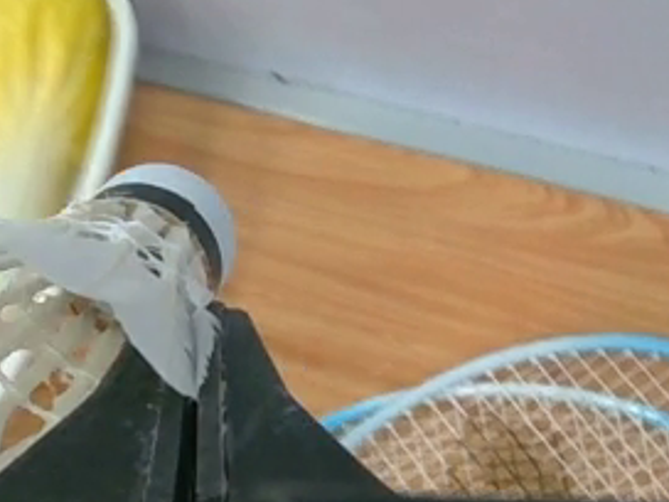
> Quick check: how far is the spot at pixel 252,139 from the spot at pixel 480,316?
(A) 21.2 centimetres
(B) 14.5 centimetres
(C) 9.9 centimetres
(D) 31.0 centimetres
B
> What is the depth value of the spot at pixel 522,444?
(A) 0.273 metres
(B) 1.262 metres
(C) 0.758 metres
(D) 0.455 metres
D
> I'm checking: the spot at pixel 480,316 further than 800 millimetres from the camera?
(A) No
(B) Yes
A
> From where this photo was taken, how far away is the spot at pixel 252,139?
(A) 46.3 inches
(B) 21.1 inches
B
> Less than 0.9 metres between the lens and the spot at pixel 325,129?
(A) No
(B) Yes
B
